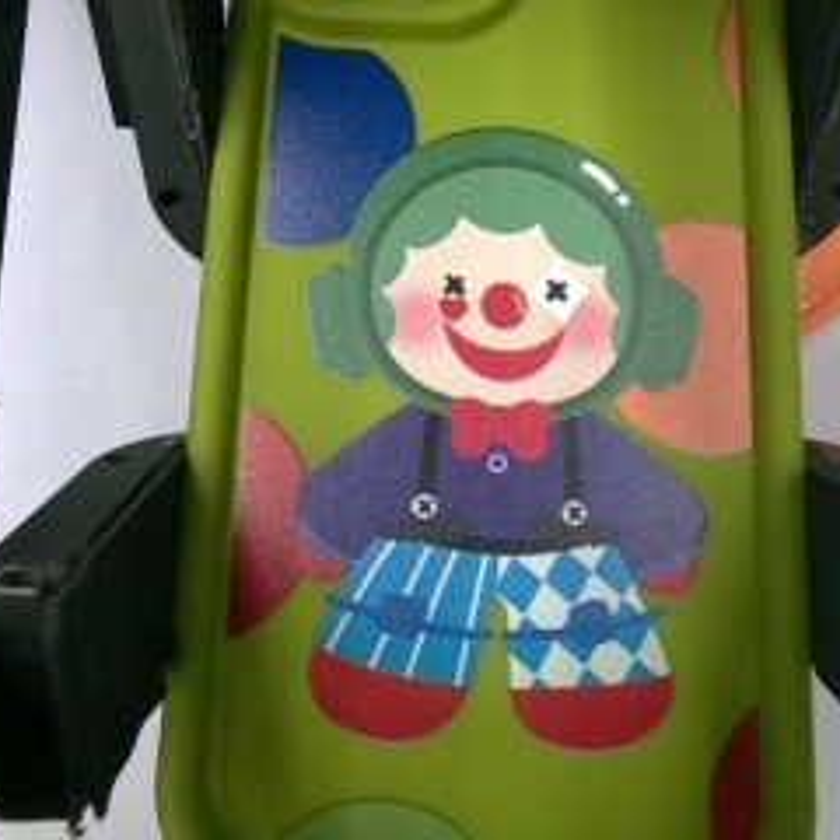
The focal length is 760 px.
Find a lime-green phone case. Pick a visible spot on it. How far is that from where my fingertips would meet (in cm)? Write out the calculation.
Where the fingertips would meet: at (469, 464), depth ~ 11.2 cm
Lime-green phone case: at (495, 568), depth ~ 7.8 cm
Forward = object depth - fingertip depth = 7.8 - 11.2 = -3.4 cm
Right of the fingertips ~ 0.0 cm
Down from the fingertips ~ 0.9 cm
Distance = sqrt(forward**2 + right**2 + down**2) = sqrt((-3.4)**2 + 0.0**2 + 0.9**2) = 3.5 cm
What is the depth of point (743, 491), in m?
0.08
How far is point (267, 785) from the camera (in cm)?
7.6
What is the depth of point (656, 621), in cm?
7.7
